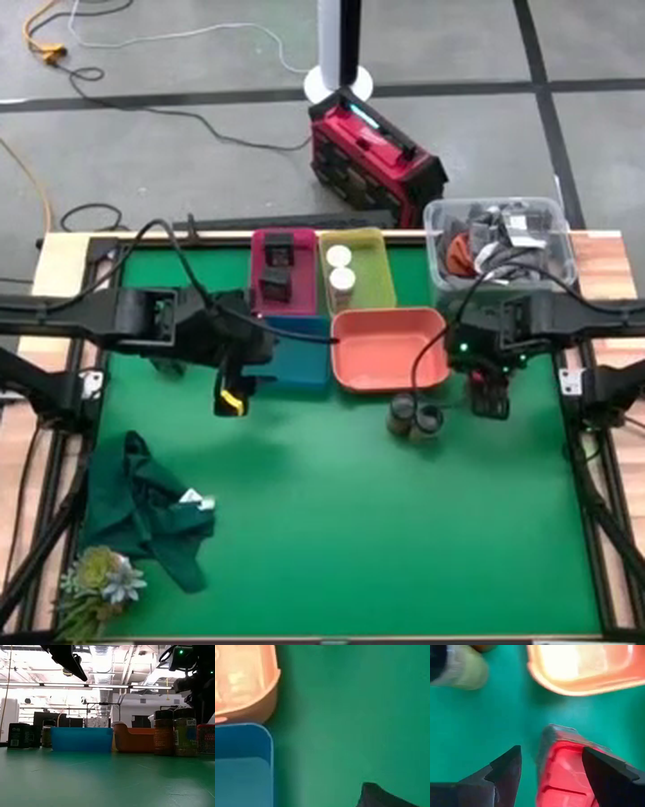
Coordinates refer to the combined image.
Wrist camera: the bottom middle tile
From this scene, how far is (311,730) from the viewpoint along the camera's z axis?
1.101ft

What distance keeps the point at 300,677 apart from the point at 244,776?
113 millimetres

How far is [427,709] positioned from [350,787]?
0.096 meters

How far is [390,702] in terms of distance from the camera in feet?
1.126

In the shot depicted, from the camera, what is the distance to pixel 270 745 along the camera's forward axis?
28.5 centimetres

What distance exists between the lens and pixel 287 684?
353mm

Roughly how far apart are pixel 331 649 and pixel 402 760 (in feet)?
0.415

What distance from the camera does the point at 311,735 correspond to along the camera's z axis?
334mm

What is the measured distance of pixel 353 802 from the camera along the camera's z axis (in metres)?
0.314

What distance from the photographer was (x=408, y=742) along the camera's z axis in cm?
33.1

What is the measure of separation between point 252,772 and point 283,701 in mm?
76

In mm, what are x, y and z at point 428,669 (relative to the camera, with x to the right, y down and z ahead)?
(92, -51, 353)

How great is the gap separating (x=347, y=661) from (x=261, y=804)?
161mm

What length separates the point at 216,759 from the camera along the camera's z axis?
1.071 feet

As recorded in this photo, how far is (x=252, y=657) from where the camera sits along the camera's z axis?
362 millimetres

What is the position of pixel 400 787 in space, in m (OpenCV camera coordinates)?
(0.063, 0.052, 0.318)

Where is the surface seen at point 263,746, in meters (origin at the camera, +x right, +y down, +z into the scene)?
(-0.051, 0.017, 0.301)

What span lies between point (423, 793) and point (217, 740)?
0.178 metres
